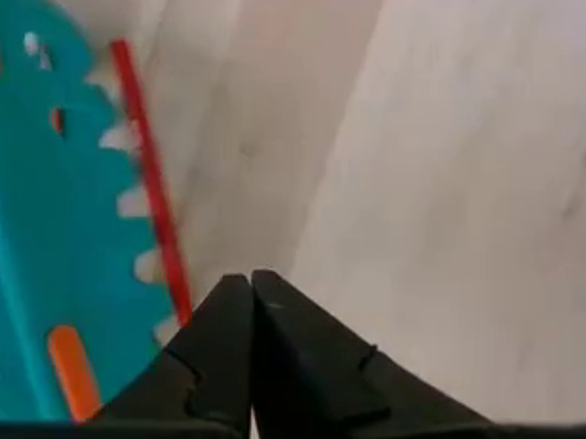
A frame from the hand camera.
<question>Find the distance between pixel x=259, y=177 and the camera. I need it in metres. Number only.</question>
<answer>0.228</answer>
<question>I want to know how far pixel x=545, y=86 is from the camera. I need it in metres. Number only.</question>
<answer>0.201</answer>
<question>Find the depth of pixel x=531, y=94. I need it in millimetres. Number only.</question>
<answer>202</answer>
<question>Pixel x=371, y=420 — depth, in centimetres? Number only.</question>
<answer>6.3</answer>
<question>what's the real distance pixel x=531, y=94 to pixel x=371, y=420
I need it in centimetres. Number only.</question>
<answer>16.4</answer>
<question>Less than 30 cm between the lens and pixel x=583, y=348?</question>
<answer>Yes</answer>
